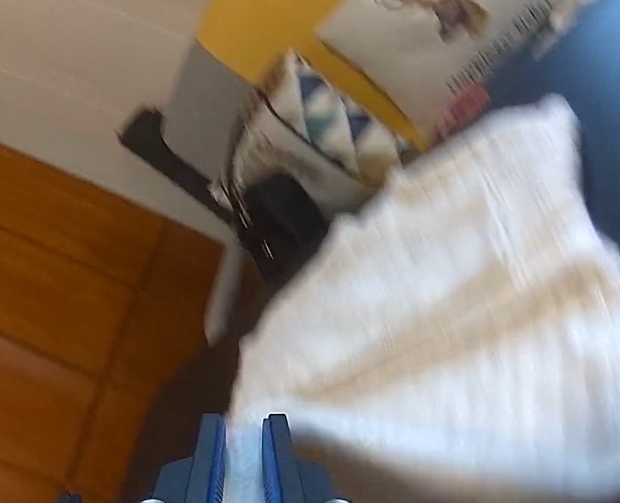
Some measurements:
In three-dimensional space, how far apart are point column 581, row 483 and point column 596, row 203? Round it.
My estimate is 6in.
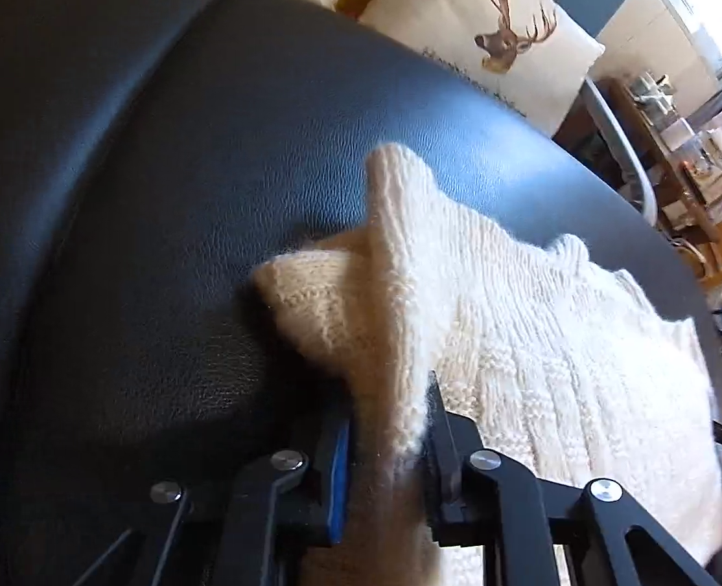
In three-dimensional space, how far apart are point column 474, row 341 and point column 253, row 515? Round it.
My estimate is 4in.
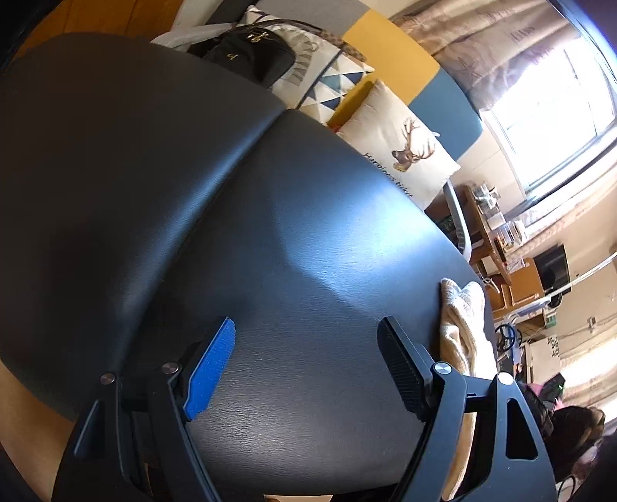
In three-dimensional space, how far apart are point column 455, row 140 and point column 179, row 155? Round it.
My estimate is 43in.
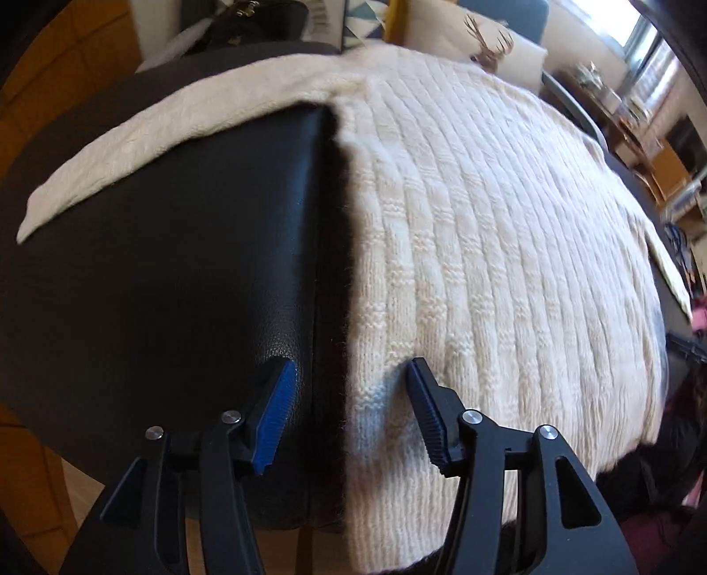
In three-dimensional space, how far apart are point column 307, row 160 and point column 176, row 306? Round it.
My estimate is 5in.
